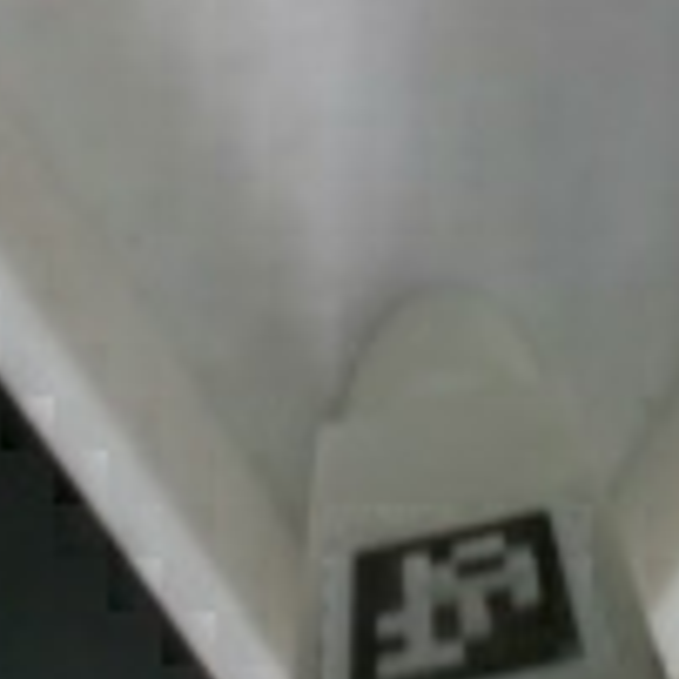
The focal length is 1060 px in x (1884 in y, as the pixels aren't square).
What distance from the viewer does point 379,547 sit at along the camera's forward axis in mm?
102

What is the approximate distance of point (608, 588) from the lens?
0.290 feet

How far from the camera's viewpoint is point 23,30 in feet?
0.466

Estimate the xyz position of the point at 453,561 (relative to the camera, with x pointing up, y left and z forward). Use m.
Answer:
(-0.012, -0.011, 0.097)

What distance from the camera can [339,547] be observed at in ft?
0.340

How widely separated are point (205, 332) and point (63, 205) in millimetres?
20

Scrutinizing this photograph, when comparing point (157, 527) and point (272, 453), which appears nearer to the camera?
point (157, 527)

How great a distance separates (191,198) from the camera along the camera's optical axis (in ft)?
0.475

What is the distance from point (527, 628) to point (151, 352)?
68 millimetres

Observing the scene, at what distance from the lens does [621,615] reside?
0.085 meters

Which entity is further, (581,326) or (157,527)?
(581,326)

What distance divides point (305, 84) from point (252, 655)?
45mm

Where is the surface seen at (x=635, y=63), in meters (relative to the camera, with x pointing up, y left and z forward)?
(0.021, -0.040, 0.141)

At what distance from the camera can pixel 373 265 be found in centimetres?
14.6

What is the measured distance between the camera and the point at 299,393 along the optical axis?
0.482 ft

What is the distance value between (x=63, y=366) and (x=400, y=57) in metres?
0.050

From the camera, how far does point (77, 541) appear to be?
6.21 inches

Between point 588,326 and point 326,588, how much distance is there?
0.202 feet

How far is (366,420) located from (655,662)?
1.93 inches

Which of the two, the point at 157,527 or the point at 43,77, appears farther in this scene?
the point at 43,77

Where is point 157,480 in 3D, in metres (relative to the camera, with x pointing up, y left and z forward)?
(-0.009, 0.020, 0.123)
